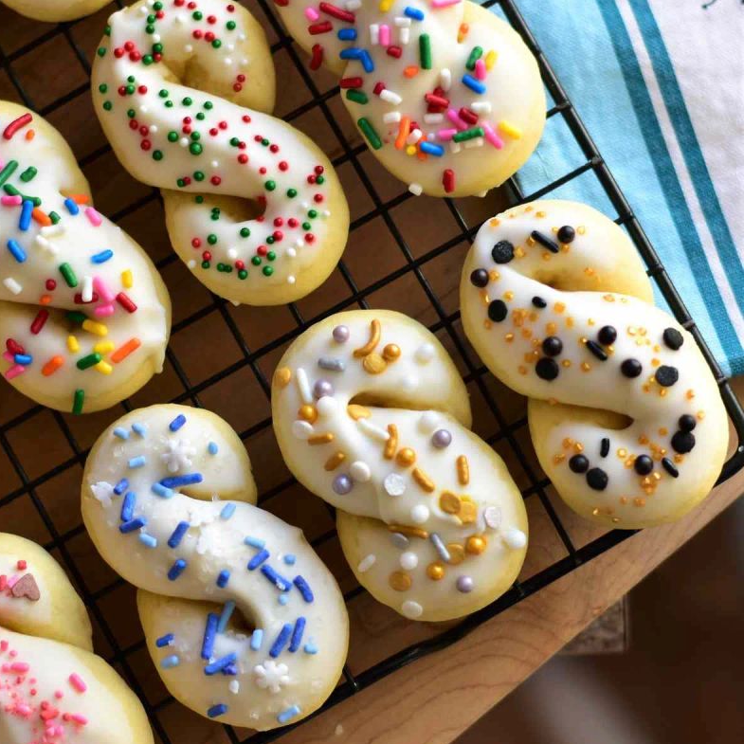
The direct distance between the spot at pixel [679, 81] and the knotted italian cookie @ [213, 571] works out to 15 cm.
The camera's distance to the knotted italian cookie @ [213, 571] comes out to 37 cm.
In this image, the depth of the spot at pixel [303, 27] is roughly 38 cm.
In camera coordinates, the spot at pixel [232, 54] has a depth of 38 cm.
